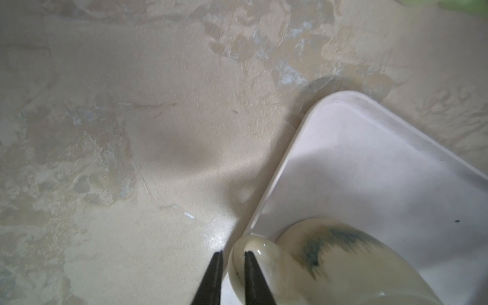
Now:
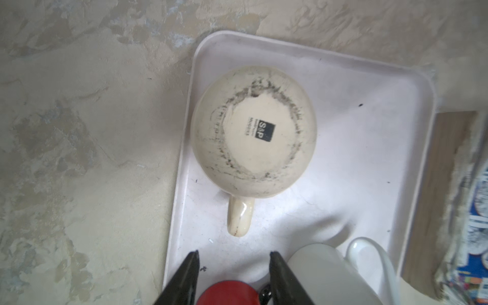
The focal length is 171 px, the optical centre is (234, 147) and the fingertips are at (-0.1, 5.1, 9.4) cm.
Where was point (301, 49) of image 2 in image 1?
[427, 142]
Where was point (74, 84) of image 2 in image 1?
[130, 85]
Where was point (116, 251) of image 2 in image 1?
[126, 304]
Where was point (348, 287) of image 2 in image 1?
out of view
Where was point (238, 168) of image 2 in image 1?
out of view
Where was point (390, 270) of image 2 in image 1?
out of view
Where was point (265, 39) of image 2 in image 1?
[395, 116]
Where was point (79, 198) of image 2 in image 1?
[95, 232]
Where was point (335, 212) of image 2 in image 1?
out of view
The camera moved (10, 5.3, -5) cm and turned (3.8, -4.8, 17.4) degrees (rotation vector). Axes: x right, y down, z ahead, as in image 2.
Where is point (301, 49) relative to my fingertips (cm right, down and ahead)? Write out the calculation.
Same point in image 1: (427, 142)
Lens distortion: small
With the camera's turn undone = (427, 142) rotated by (-3.8, 4.8, -17.4) degrees = (450, 88)
Disparity in x = 450 − 301 = 149 px
Pixels from centre = 450 − 234 = 216 px
Depth = (focal length × move right − pixels from centre × move ahead) ÷ disparity = (171 × 10 − 216 × (-5)) ÷ 149 = (1710 − (-1080)) ÷ 149 = 2790 ÷ 149 = 18.7 cm
Right of the camera ≈ 7.4 cm
Down from the camera ≈ -10.0 cm
Offset = (right, down, depth) − fingertips = (7.4, -10.0, 18.7) − (-0.1, 5.1, 9.4) = (7.5, -15.1, 9.3) cm
If I closed now, would that point be between the fingertips? no
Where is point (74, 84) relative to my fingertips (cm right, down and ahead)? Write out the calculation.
Same point in image 1: (130, 85)
Lens distortion: small
With the camera's turn undone = (130, 85) rotated by (-3.8, 4.8, -17.4) degrees = (139, 129)
Disparity in x = 139 − 74 = 65 px
Pixels from centre = 139 − 234 = -95 px
Depth = (focal length × move right − pixels from centre × move ahead) ÷ disparity = (171 × 10 − (-95) × (-5)) ÷ 65 = (1710 − 475) ÷ 65 = 1235 ÷ 65 = 19.0 cm
Right of the camera ≈ -17.7 cm
Down from the camera ≈ -6.6 cm
Offset = (right, down, depth) − fingertips = (-17.7, -6.6, 19.0) − (-0.1, 5.1, 9.4) = (-17.6, -11.7, 9.6) cm
If I closed now, would that point be between the fingertips? no
